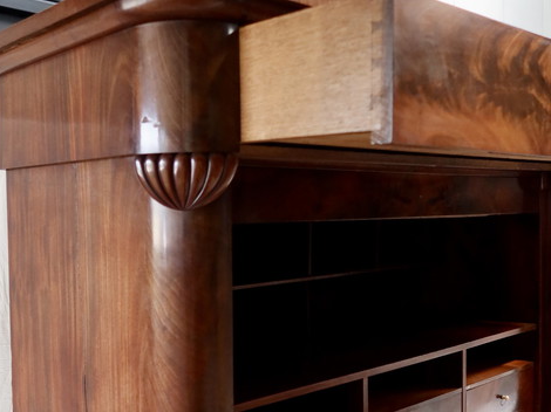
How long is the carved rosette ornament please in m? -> 0.10
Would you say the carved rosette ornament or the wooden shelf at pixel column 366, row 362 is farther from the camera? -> wooden shelf
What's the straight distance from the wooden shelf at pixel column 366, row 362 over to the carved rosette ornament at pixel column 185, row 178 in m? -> 0.51
